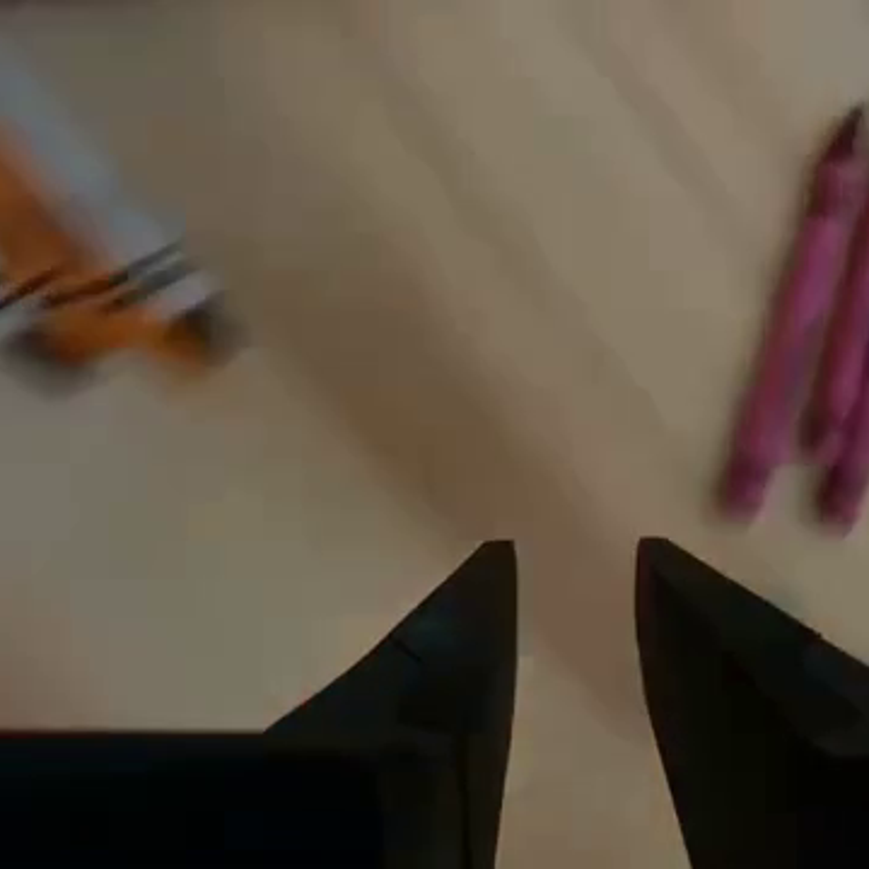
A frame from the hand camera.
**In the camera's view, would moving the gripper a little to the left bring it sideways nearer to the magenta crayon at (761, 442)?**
No.

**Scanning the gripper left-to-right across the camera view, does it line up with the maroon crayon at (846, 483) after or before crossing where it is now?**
After.

